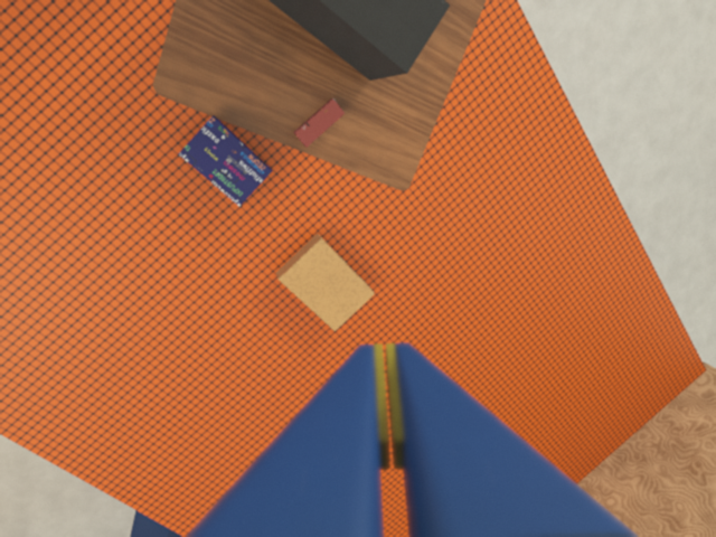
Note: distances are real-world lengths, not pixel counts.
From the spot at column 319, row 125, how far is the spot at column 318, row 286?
approx. 18.4 cm
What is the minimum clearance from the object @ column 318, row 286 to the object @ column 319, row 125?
approx. 10.2 cm
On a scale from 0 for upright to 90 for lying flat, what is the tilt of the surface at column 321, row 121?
approx. 90°
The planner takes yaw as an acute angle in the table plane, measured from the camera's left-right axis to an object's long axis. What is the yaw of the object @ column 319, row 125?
approx. 39°
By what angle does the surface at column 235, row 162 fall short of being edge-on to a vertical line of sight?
approx. 90°
